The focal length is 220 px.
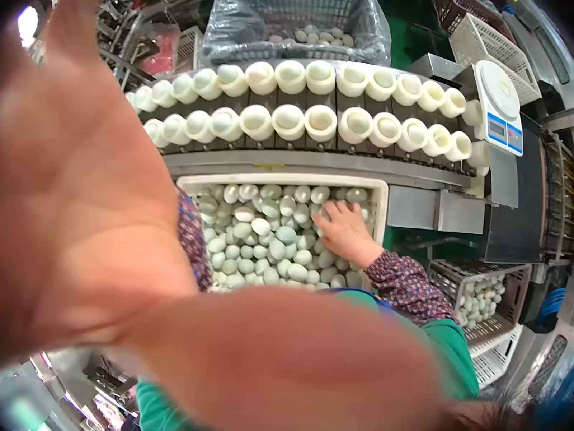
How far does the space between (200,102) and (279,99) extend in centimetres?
19.1

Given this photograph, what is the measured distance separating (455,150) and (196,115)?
555 millimetres

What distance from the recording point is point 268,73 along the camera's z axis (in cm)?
38.2

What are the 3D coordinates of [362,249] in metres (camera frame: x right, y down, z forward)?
(0.147, 0.065, 0.406)

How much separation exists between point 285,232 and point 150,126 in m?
0.424

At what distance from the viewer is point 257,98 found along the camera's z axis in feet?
1.441

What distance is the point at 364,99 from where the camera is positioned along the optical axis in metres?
0.413

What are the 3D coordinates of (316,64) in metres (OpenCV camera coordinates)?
(0.060, -0.298, 0.358)

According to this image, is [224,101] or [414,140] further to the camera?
[224,101]

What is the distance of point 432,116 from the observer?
0.397m

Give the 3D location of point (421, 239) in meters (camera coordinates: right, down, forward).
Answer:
(0.887, 0.143, 1.256)

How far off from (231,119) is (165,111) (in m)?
0.225

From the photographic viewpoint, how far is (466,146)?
35.0cm

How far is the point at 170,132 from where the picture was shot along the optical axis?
1.319 feet

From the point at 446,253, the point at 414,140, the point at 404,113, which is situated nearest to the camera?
the point at 414,140

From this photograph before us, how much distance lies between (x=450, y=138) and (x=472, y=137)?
7.14 inches

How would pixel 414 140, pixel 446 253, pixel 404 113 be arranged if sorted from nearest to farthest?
pixel 414 140 < pixel 404 113 < pixel 446 253

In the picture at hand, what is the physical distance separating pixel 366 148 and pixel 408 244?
104.8 centimetres

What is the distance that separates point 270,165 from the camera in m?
0.474

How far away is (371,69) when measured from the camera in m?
0.356

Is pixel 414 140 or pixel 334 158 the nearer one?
pixel 414 140

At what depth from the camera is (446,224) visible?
42.5 cm
